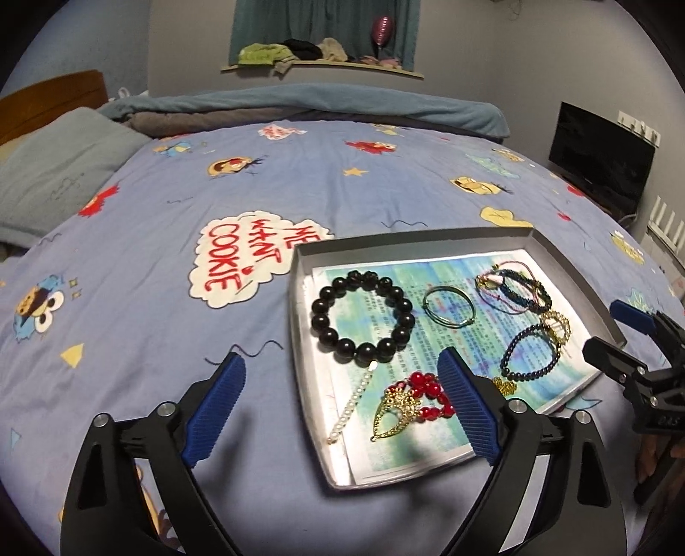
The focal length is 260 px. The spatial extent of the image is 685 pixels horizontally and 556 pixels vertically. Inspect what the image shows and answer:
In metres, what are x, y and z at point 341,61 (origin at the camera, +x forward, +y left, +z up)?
(1.590, 0.012, 1.809)

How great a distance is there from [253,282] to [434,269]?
17.4 centimetres

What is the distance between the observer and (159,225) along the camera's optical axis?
29.0 cm

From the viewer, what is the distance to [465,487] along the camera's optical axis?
0.360 ft

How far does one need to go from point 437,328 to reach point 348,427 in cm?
10.7

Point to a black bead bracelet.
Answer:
[326,300]

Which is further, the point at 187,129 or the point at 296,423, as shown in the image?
the point at 187,129

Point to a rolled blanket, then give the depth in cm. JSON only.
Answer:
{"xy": [321, 107], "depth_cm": 83.3}

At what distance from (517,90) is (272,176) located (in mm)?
2187

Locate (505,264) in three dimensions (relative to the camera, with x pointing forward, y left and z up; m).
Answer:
(0.261, -0.187, 0.020)

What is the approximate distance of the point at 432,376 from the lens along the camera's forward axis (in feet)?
0.549

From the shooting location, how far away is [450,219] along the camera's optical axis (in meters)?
0.333

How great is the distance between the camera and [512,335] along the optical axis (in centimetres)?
19.5

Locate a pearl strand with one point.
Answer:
[351, 402]

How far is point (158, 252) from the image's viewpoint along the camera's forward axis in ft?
0.816

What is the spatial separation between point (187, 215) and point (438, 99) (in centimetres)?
112.1

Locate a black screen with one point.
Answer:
[600, 171]

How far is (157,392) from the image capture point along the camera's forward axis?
0.464ft

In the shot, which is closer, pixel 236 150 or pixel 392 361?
pixel 392 361

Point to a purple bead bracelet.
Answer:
[510,355]

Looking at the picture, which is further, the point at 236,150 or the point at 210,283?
the point at 236,150

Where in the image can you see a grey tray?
(300, 325)

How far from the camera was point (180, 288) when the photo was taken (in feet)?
0.699
